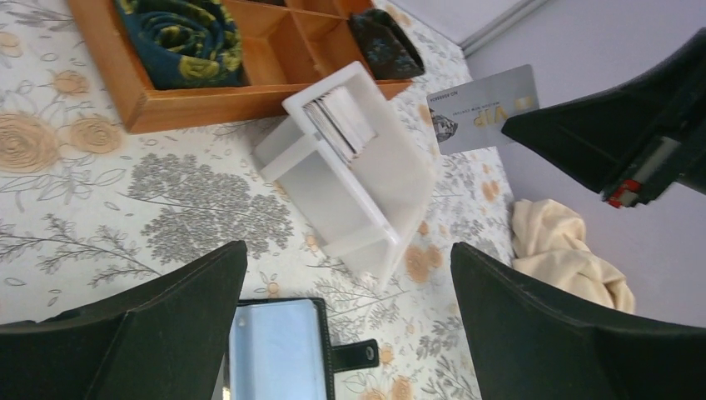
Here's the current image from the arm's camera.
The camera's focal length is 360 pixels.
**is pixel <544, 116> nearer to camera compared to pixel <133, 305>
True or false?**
false

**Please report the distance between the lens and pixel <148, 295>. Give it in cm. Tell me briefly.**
Measured from the camera, pixel <148, 295> is 8.8 centimetres away.

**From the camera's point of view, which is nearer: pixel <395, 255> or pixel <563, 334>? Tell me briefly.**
Weighing pixel <395, 255> against pixel <563, 334> for camera distance, the nearer is pixel <563, 334>.

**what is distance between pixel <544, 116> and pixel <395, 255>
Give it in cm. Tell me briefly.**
Going straight from pixel <544, 116> to pixel <395, 255> covers 15.5 centimetres.

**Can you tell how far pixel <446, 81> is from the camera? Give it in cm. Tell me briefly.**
From where the picture was taken, pixel <446, 81> is about 68.9 centimetres away.

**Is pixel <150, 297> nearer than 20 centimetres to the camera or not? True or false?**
true

